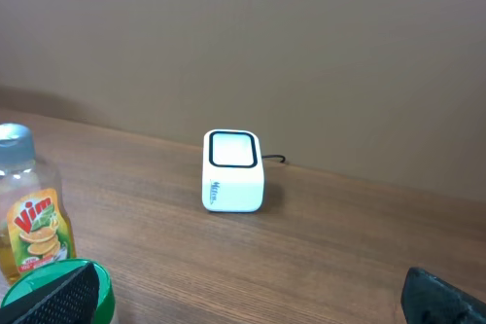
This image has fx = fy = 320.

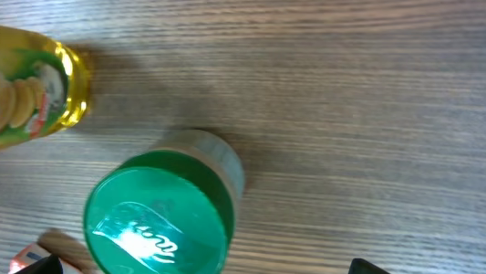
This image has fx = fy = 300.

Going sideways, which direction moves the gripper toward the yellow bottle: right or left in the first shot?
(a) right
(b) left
b
